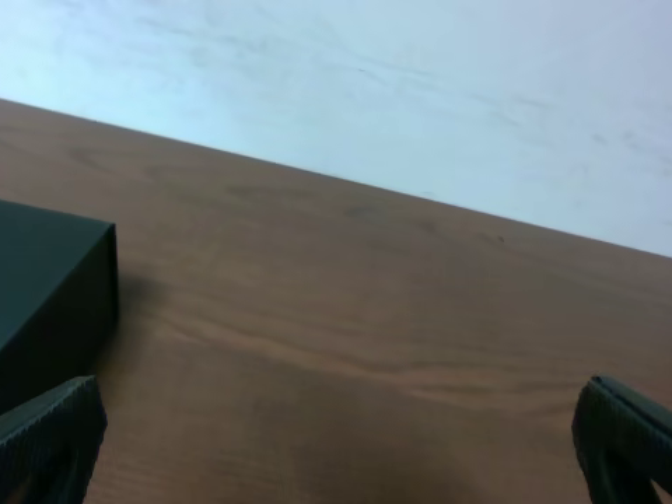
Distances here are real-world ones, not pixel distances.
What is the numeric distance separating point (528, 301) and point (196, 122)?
18.19 inches

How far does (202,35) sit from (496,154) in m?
0.399

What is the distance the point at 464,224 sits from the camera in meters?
0.592

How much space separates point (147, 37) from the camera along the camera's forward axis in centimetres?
54.5

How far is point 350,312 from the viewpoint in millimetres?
393

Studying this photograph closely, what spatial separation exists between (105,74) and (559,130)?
584 mm

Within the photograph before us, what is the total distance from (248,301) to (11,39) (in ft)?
1.631

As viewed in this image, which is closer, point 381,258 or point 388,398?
point 388,398

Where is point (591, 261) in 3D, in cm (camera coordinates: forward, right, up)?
(58.8, 32.4, -1.2)

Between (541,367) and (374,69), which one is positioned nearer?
(541,367)

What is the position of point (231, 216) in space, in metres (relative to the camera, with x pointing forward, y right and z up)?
(0.480, -0.111, 0.038)

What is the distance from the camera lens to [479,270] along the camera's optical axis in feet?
1.652

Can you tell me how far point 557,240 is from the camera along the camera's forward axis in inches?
24.41

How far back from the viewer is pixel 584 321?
46.4cm

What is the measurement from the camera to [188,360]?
309 mm

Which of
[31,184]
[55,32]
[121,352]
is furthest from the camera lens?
[55,32]

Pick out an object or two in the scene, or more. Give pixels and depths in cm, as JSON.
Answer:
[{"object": "pale wall", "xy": [433, 84], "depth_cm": 55.7}]

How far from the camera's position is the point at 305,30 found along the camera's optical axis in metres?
0.532
